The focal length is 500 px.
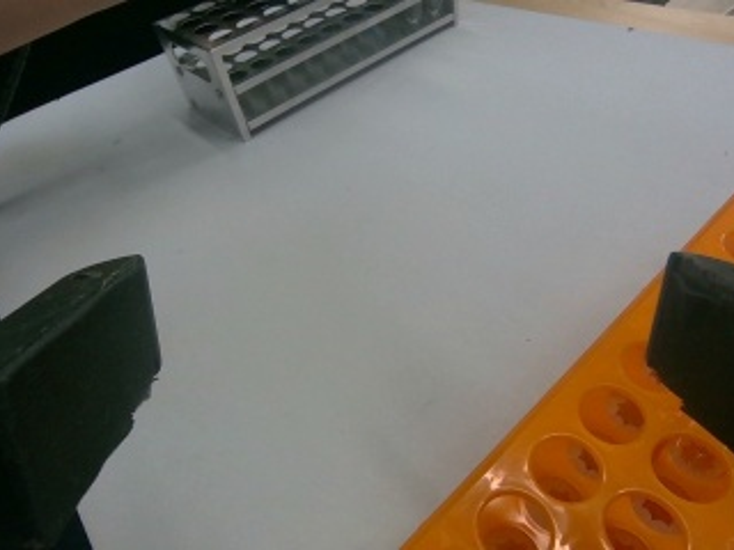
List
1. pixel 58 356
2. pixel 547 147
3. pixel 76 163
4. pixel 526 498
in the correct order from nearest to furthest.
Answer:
pixel 58 356 → pixel 526 498 → pixel 547 147 → pixel 76 163

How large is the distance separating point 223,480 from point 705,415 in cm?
17.9

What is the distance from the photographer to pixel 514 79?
384 mm

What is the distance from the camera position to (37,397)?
58mm

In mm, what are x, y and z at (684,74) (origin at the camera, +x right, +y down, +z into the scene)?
(225, -142, 350)

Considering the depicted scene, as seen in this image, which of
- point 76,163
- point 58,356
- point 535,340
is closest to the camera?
point 58,356

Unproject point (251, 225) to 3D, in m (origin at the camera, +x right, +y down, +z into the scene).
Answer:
(-0.073, -0.031, 0.315)

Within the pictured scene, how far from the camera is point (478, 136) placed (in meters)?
0.340

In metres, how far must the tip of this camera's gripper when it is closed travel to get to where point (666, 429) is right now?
0.088

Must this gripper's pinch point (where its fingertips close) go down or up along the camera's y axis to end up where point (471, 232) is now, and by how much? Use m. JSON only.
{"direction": "up", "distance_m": 0.032}

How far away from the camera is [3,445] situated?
5.4 cm

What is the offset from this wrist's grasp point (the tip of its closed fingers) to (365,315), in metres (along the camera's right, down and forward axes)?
(-0.009, 0.011, 0.137)

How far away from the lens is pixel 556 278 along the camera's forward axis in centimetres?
24.5

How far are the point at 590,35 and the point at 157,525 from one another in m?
0.458

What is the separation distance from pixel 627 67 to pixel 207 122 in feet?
1.094

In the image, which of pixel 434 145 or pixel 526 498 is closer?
pixel 526 498

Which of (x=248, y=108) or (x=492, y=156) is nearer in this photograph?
(x=492, y=156)

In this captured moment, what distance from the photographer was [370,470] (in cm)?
19.5

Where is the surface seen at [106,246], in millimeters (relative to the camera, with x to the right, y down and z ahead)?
(-171, -19, 326)

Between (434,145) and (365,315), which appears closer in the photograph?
(365,315)

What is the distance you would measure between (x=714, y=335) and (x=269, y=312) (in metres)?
0.215

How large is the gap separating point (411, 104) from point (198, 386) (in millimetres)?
262

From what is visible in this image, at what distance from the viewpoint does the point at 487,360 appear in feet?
0.723

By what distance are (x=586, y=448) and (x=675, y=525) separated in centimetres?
2.7

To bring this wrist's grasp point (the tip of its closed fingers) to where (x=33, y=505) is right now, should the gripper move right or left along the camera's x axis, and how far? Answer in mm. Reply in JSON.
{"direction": "left", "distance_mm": 48}

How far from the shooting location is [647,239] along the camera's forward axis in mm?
253

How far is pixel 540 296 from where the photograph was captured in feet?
0.786
